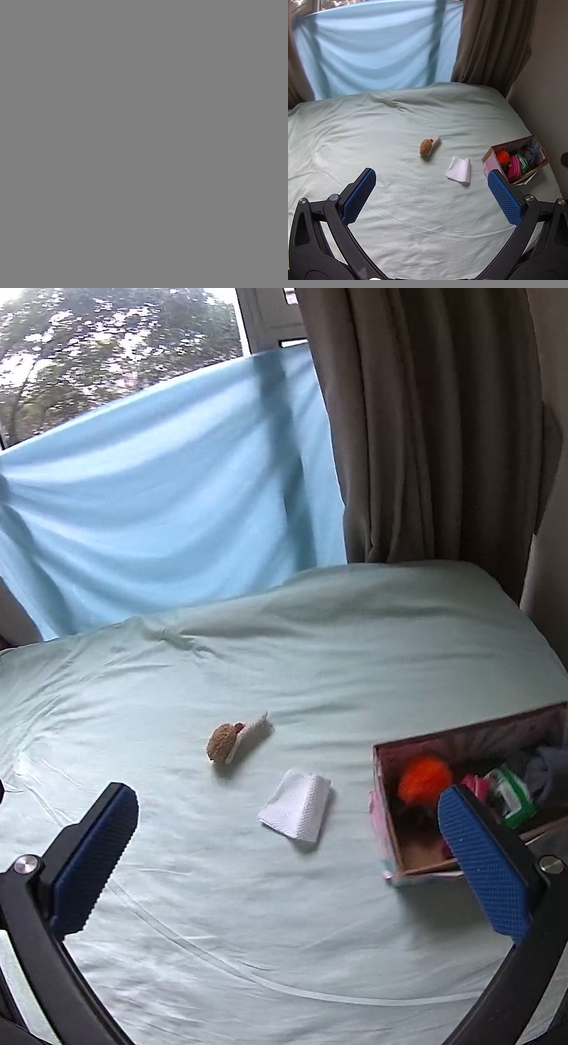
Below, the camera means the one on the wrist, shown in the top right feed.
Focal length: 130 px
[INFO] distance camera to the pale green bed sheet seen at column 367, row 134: 57.0 cm
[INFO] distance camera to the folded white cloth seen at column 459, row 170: 49.9 cm
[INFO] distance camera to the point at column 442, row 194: 45.0 cm
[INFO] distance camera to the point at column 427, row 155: 54.1 cm
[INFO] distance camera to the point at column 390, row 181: 46.1 cm
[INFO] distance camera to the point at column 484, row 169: 51.5 cm
